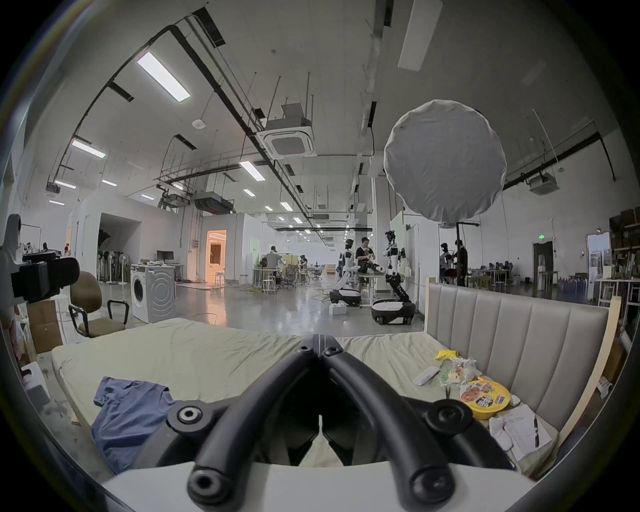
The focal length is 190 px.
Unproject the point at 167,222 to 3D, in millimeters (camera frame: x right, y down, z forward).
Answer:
(-6204, -1370, 5993)

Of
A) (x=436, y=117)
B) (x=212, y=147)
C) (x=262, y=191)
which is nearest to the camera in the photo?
(x=436, y=117)

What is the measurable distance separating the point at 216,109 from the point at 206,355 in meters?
6.052

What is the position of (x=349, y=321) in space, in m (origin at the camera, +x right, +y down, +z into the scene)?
(0.489, 1.110, 3.052)

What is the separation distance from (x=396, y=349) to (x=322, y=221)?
700.2cm

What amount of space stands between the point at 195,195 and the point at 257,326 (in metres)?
5.964

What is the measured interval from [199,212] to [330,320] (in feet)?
23.614

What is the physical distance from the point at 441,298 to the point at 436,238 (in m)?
1.939

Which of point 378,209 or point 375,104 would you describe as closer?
point 375,104

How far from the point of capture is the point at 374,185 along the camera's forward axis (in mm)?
6137

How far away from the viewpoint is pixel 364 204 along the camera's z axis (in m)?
7.196

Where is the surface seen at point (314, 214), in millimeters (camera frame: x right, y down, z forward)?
(-238, -1725, 7700)

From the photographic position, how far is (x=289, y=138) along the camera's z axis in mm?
3087

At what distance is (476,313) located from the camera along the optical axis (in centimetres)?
62.6

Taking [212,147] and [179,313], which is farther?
[212,147]

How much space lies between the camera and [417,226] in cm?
340.6

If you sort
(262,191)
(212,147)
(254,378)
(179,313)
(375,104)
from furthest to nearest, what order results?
(262,191) → (212,147) → (375,104) → (179,313) → (254,378)

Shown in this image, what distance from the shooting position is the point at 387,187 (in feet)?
19.787

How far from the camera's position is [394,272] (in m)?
2.783

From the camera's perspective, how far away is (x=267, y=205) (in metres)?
7.602

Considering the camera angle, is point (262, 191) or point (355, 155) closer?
point (355, 155)

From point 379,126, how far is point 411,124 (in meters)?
5.102

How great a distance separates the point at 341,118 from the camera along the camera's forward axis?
4577 mm
